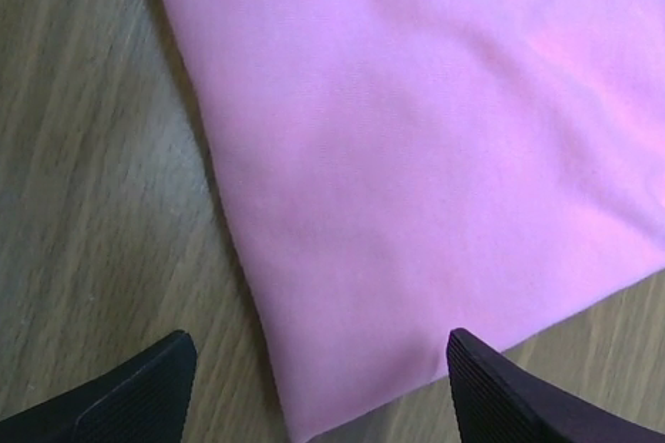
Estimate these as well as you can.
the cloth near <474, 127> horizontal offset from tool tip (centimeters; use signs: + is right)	5
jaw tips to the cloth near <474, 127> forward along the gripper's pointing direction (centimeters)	7
